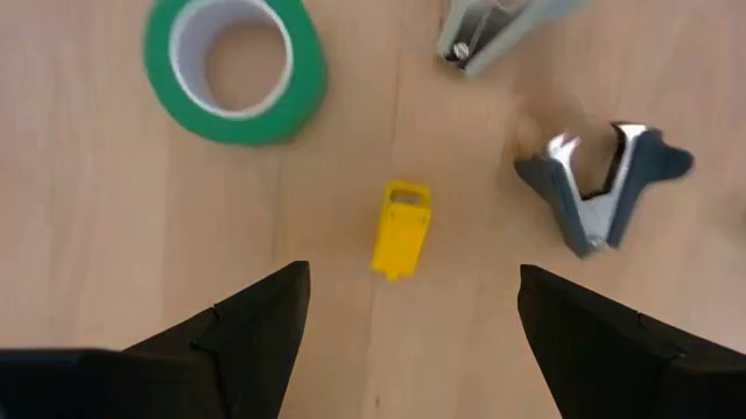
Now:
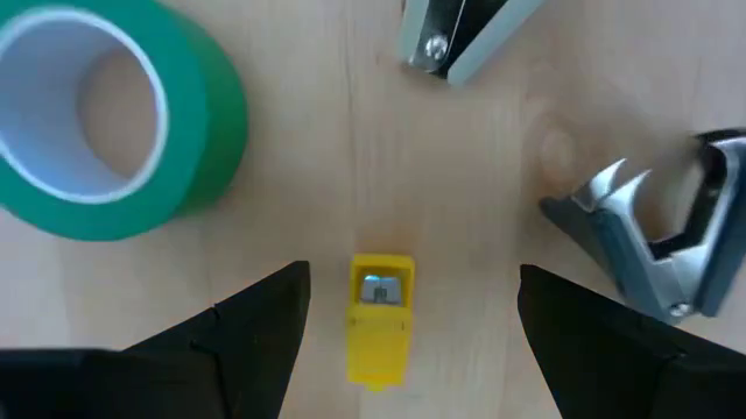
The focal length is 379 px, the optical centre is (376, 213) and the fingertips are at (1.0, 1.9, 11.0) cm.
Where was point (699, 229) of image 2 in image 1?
[610, 183]
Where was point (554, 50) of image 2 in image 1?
[534, 62]
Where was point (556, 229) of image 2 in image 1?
[522, 184]
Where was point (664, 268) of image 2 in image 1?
[589, 209]
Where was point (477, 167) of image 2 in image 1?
[476, 135]
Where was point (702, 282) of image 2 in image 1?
[611, 222]
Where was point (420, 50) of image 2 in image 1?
[451, 51]
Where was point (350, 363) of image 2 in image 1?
[379, 251]
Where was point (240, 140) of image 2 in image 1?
[321, 98]
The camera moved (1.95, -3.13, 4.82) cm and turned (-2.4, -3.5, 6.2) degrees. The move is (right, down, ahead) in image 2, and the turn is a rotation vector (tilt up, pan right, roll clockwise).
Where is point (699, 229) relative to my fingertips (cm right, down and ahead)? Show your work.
Same point in image 1: (610, 183)
Lens distortion: small
Without the rotation = (610, 183) rotated by (2.4, 3.5, -6.2) degrees = (639, 138)
Parallax in y = 138 − 229 = -91 px
Pixels from centre = 138 − 213 = -75 px
Depth = (focal length × move down − pixels from centre × move ahead) / parallax = (379 × (-3.13) − (-75) × 4.82) / (-91) = (-1186.27 − (-361.5)) / (-91) = -824.77 / (-91) = 9.1 cm
Right of the camera = (x − centre x) × depth / focal length = (699 − 376) × 9.1 / 379 = 7.8 cm
Down from the camera = (y − centre y) × depth / focal length = (229 − 213) × 9.1 / 379 = 0.4 cm
Offset = (right, down, depth) − fingertips = (7.8, 0.4, 9.1) − (1.0, 1.9, 11.0) = (6.8, -1.5, -1.9) cm
Between the fingers? no
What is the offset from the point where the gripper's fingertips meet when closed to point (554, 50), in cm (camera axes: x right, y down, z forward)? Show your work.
Same point in image 1: (534, 62)
Lens distortion: small
Without the rotation = (534, 62) rotated by (2.4, 3.5, -6.2) degrees = (546, 21)
Parallax in y = 21 − 50 = -29 px
Pixels from centre = 21 − 213 = -192 px
Depth = (focal length × move down − pixels from centre × move ahead) / parallax = (379 × (-3.13) − (-192) × 4.82) / (-29) = (-1186.27 − (-925.44)) / (-29) = -260.83 / (-29) = 9.0 cm
Right of the camera = (x − centre x) × depth / focal length = (554 − 376) × 9.0 / 379 = 4.2 cm
Down from the camera = (y − centre y) × depth / focal length = (50 − 213) × 9.0 / 379 = -3.9 cm
Offset = (right, down, depth) − fingertips = (4.2, -3.9, 9.0) − (1.0, 1.9, 11.0) = (3.2, -5.8, -2.0) cm
Between the fingers? no
